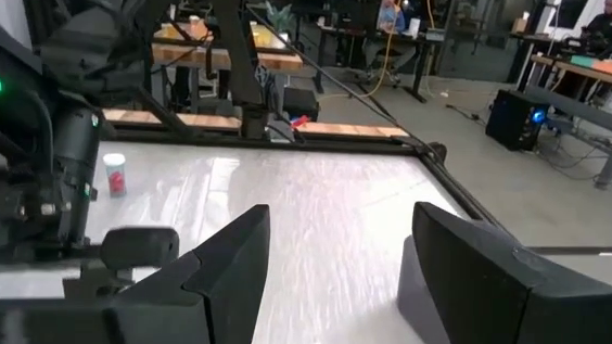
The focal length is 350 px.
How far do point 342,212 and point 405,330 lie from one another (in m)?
0.221

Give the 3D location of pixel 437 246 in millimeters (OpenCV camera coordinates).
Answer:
(34, 19, 89)

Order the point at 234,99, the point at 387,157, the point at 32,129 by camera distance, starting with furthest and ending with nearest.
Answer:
the point at 387,157 > the point at 234,99 > the point at 32,129

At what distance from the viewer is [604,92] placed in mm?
2981

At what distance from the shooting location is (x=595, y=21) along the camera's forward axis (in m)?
3.354

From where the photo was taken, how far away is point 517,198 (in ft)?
7.980

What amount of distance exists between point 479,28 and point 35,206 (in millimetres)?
5061

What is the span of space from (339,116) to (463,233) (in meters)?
3.448

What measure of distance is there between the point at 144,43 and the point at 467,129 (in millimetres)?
3837

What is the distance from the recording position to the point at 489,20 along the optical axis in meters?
4.275

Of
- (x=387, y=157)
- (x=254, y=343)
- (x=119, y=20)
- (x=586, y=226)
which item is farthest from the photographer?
(x=586, y=226)

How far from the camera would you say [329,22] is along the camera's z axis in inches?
158.68

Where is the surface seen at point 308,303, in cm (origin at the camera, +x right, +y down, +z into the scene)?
(0.3, 14.4, 39.0)

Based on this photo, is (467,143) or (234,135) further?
(467,143)

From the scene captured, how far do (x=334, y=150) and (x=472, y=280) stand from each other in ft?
2.287

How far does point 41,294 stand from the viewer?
36.6cm

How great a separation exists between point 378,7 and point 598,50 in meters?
2.204

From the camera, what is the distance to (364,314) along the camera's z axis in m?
0.384

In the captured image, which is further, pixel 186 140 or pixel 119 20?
pixel 186 140

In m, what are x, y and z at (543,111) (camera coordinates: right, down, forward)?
(2.173, -0.556, 3.129)

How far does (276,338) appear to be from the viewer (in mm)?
348

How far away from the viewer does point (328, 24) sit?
13.250 ft

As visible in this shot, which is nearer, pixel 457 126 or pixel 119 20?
pixel 119 20
